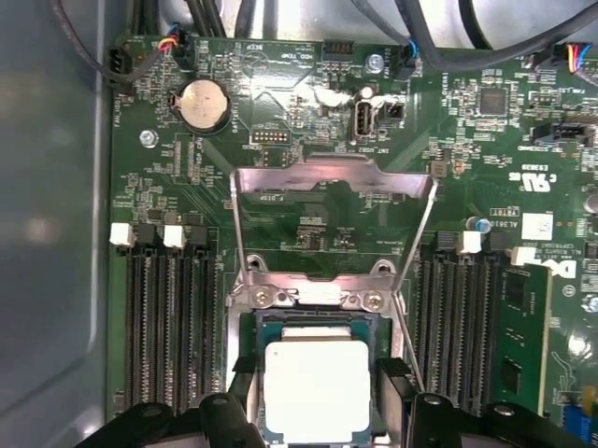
Estimate the distance between the camera and the point at (402, 335). -> Looking through the camera, the point at (402, 335) is about 162 mm away.
The point at (420, 264) is how far from the camera? -> The z-distance from the camera to the point at (420, 264) is 161 mm.
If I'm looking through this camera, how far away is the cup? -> I don't see any cup in this image.
In this picture, how far from the camera is the cpu? -> In this image, the depth of the cpu is roughly 152 mm.
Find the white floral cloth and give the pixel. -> This image doesn't seem to have a white floral cloth in it.
